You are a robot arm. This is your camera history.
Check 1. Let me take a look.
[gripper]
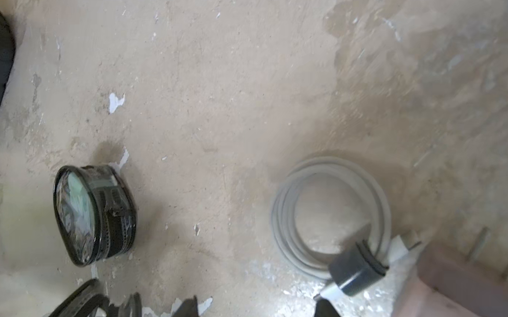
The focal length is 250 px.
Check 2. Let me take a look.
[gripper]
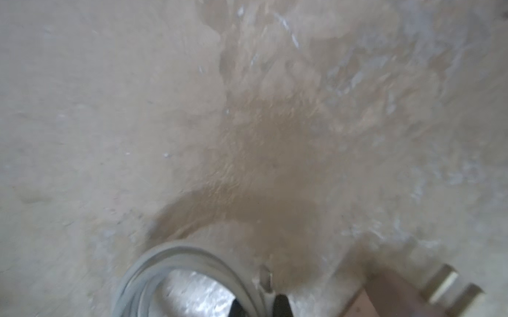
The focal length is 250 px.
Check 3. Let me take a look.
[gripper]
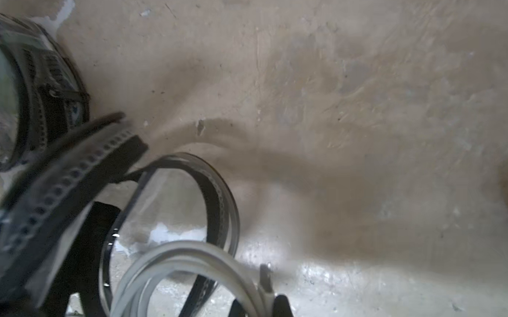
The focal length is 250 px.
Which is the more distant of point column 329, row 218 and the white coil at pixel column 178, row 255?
point column 329, row 218

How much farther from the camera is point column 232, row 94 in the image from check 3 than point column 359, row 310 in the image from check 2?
35 mm

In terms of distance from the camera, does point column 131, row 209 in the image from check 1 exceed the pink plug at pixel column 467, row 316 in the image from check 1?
yes

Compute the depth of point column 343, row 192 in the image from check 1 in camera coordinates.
approximately 148 mm

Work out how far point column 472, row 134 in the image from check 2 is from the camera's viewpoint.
approximately 104 mm

